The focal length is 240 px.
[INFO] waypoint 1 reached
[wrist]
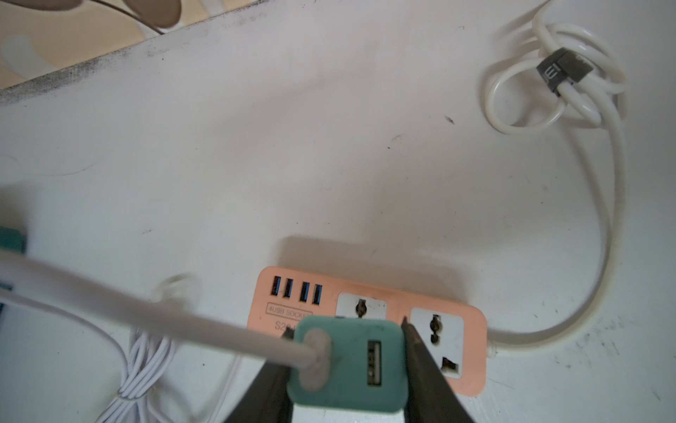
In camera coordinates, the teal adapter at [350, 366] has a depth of 7.5cm.
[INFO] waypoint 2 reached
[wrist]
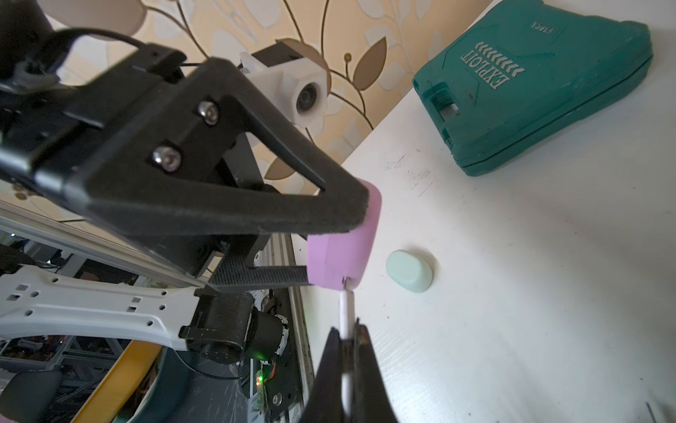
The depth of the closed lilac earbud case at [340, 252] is 9.5cm.
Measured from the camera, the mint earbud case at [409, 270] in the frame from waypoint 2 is 28.3cm away.
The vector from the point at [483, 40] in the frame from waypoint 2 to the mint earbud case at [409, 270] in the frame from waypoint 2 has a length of 33.2cm.
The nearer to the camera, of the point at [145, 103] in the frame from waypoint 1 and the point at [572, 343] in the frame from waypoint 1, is the point at [572, 343] in the frame from waypoint 1.
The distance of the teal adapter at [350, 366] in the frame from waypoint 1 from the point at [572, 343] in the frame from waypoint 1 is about 18.9cm.
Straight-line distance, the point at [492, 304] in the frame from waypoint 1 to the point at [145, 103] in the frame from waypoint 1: 40.8cm.
